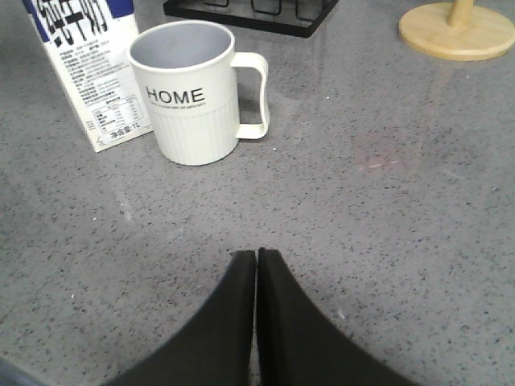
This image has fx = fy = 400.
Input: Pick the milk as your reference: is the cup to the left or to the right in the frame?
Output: right
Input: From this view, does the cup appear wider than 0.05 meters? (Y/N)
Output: Y
